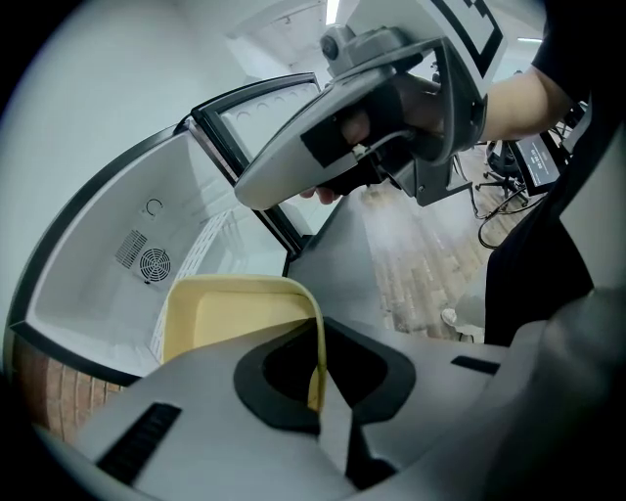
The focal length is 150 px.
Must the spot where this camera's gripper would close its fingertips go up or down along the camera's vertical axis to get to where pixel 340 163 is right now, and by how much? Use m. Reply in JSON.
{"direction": "up", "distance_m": 0.095}

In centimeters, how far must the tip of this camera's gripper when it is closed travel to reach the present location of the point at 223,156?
33.9

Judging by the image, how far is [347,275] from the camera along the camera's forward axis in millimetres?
411

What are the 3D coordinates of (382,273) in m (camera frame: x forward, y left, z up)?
(1.136, -0.556, -0.201)

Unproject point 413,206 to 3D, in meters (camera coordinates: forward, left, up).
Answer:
(1.397, -1.066, 0.457)

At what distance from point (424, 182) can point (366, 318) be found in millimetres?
320

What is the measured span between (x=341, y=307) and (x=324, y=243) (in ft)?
0.777

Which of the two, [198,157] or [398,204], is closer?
[198,157]

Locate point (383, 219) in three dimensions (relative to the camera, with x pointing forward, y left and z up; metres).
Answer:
(1.452, -0.724, 0.308)

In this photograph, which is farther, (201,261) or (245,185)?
(201,261)

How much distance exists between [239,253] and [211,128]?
0.404 metres

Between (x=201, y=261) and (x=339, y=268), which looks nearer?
(x=201, y=261)

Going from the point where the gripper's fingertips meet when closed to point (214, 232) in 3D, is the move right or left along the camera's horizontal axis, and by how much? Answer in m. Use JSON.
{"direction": "left", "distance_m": 0.240}

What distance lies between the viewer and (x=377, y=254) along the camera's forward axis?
1.256 metres

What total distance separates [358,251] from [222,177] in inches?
16.33

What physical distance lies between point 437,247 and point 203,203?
5.039 ft

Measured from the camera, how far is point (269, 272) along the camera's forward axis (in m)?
0.456

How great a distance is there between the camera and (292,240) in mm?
457

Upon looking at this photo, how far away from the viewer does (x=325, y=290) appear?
1.344 feet

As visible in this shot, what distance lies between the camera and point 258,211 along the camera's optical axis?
1.219 feet

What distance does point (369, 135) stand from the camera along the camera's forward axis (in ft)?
0.200

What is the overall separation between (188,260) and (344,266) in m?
0.410

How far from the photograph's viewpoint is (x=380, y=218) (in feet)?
4.871

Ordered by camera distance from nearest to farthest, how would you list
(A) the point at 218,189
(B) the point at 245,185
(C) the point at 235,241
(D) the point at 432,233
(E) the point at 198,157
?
(B) the point at 245,185 < (E) the point at 198,157 < (A) the point at 218,189 < (C) the point at 235,241 < (D) the point at 432,233

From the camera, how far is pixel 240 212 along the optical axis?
0.354 m

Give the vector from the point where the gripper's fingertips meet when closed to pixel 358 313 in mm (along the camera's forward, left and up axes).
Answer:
(227, -98, -105)

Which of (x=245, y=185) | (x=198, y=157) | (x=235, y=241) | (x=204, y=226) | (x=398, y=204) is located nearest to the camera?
(x=245, y=185)
